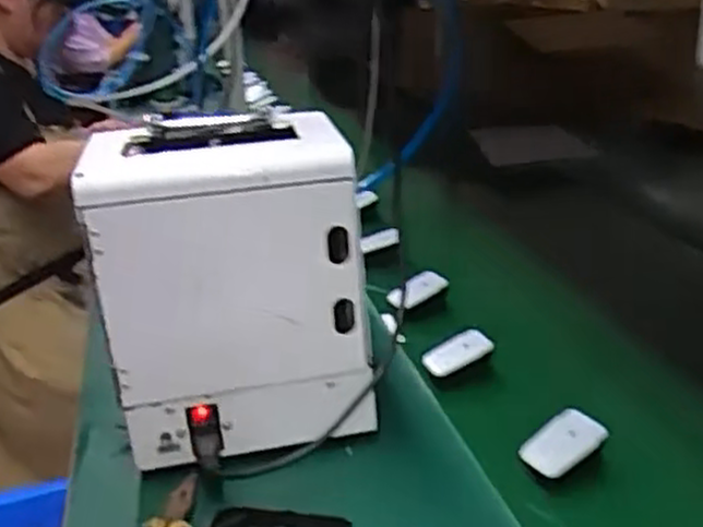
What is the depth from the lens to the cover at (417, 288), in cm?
103.0
